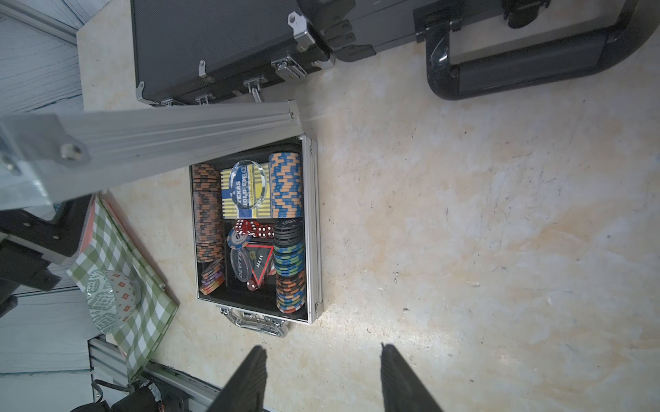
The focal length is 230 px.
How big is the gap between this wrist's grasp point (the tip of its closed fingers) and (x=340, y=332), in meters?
0.213

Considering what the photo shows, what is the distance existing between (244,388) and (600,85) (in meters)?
0.289

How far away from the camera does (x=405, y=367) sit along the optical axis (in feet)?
0.256

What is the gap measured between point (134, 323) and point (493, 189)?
0.669 meters

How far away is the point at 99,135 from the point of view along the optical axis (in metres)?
0.114

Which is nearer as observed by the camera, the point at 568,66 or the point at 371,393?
the point at 568,66

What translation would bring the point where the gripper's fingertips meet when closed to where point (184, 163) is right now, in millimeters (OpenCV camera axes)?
(-92, -80, 53)

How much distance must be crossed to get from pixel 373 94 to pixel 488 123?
0.113m

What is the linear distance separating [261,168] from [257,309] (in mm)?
168

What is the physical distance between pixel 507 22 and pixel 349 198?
0.198m

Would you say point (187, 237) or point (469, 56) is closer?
point (469, 56)

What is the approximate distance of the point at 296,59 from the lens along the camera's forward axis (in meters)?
0.243

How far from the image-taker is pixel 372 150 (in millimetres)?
255

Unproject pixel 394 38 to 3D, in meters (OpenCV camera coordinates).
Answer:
(0.063, -0.150, 0.213)

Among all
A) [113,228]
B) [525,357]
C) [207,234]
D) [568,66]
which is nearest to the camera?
[568,66]

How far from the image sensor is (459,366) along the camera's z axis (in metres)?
0.230

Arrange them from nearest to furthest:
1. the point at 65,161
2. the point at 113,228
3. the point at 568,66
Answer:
1. the point at 65,161
2. the point at 568,66
3. the point at 113,228

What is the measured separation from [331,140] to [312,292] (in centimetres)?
16.8

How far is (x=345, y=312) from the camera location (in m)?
0.283

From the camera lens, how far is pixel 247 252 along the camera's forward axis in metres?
0.318

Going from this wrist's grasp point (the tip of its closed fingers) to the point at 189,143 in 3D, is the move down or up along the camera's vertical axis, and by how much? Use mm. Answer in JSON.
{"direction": "up", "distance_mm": 93}

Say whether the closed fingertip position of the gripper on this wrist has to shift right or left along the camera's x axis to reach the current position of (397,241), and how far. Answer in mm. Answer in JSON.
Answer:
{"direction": "right", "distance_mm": 76}

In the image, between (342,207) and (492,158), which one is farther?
(342,207)

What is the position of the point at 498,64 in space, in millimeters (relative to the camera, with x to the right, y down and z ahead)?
(136, -109, 182)

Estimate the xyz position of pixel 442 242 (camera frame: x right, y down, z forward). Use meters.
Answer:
(0.115, 0.027, 0.230)

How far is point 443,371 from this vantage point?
0.777 ft

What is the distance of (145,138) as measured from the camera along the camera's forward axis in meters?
0.130
